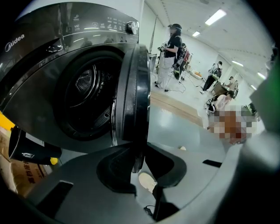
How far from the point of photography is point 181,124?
79.6 cm

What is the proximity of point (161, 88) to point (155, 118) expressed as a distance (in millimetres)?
1284

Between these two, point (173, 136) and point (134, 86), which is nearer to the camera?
point (134, 86)

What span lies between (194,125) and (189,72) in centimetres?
465.6

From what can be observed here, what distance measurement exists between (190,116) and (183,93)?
1031 mm

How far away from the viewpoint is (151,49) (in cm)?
243.9

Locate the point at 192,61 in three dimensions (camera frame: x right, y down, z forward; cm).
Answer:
(341.3, -327.2, 302.9)

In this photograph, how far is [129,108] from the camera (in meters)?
0.078

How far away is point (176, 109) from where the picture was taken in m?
1.136

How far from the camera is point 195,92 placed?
6.604 feet

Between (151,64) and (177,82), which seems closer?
(151,64)

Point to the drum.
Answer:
(86, 83)

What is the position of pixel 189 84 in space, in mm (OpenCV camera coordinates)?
(2131, -1172, 2357)

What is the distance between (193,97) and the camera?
1.774 m

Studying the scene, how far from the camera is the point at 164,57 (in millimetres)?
1201

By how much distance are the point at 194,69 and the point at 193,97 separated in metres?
3.421

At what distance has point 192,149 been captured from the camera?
1.970ft

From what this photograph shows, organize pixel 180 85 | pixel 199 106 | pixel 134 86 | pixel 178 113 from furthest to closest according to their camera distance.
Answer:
pixel 180 85
pixel 199 106
pixel 178 113
pixel 134 86
